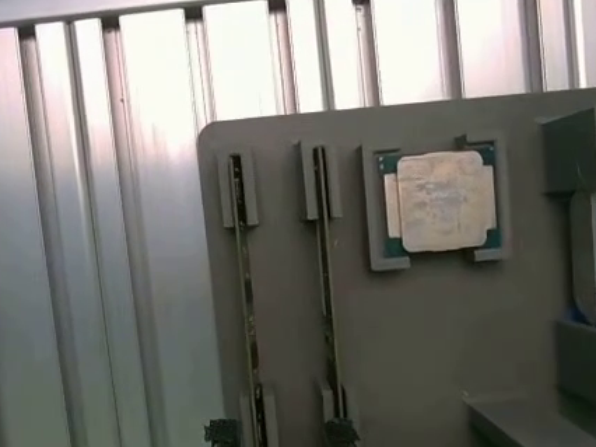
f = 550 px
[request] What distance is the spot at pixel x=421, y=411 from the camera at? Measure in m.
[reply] Its depth is about 0.265 m.
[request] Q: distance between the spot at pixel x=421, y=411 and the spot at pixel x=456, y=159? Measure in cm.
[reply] roughly 11.9 cm
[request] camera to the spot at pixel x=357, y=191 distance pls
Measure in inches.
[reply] It's about 10.2 in away.
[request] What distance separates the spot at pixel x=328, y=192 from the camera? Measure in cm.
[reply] Looks like 24.0 cm.
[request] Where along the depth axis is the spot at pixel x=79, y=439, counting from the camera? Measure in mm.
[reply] I'd say 251 mm.
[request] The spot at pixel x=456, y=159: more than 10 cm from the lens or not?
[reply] Yes
